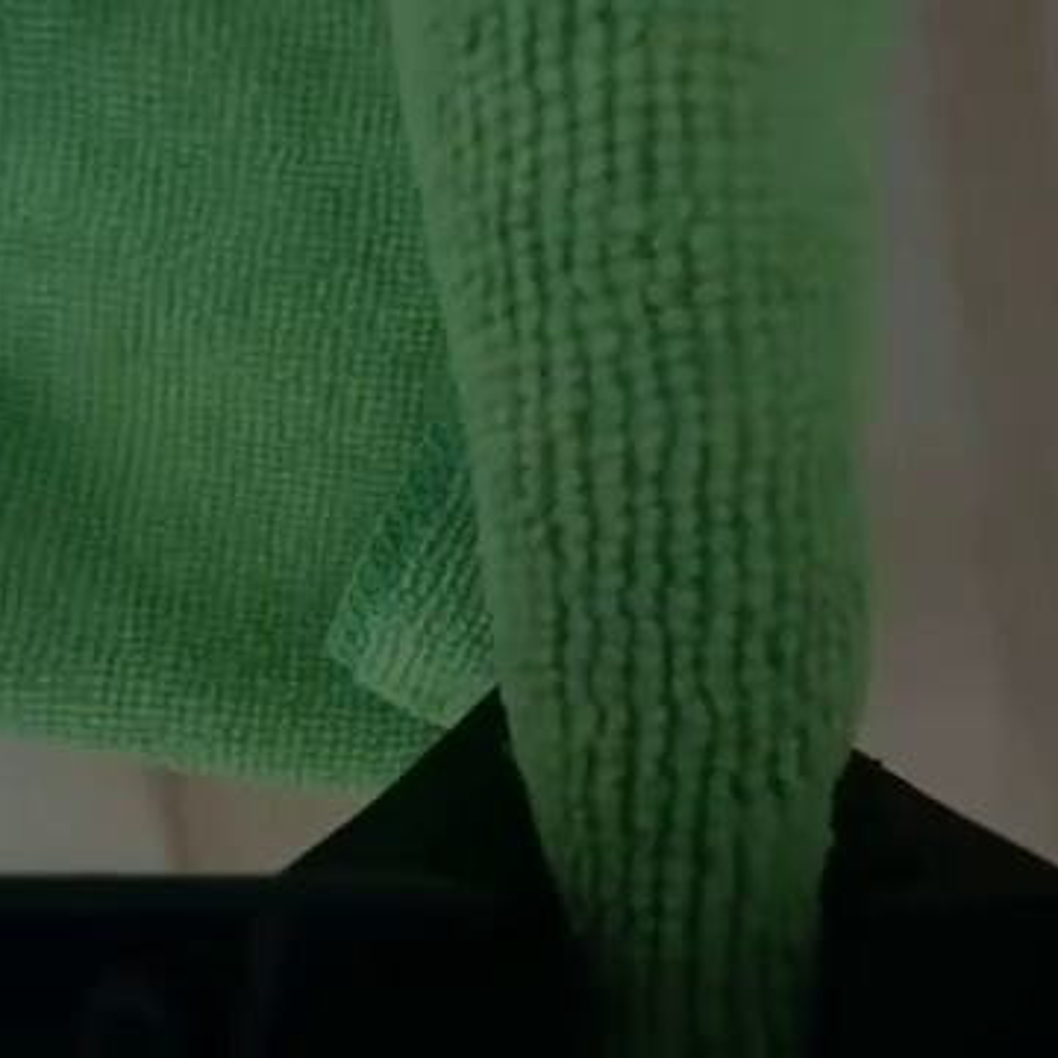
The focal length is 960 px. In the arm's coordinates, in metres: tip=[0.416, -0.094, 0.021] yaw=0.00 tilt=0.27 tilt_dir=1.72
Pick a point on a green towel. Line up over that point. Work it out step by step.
Green towel: pixel (662, 677)
Spot straight below the gripper: (636, 704)
Offset right in the image ≈ 0.000 m
Offset up in the image ≈ 0.013 m
Image right, in the arm's axes = (cos(yaw), sin(yaw)) = (cos(0.00), sin(0.00)) = (1.000, 0.000)
Image up, in the arm's axes = (-sin(yaw), cos(yaw)) = (0.000, 1.000)
Move = offset right × image right + offset up × image up = 0.000 × (1.000, 0.000) + 0.013 × (0.000, 1.000) = (0.000, 0.013) m
Goal = tip + move = (0.416, -0.094) + (0.000, 0.013) = (0.416, -0.081) m
Length of the move = √(0.000² + 0.013²) = 0.013 m
Lined up to begin with (within 0.02 m)? 0.013 < 0.02, so yes
